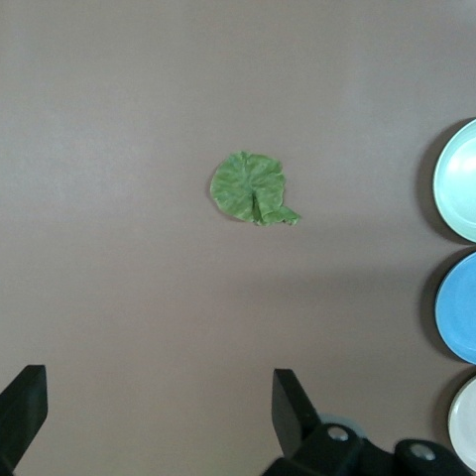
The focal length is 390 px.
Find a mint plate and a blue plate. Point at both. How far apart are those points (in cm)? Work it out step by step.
Mint plate: pixel (471, 178), depth: about 58.5 cm
Blue plate: pixel (471, 308), depth: about 60.2 cm
Offset in the image plane: about 20.5 cm
Depth offset = 60.2 - 58.5 = 1.7 cm
Straight-line distance = sqrt(offset in the image plane^2 + depth offset^2) = sqrt(20.5^2 + 1.7^2) = 20.6 cm
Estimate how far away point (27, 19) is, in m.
0.582
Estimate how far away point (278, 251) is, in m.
0.620
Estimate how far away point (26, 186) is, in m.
0.617
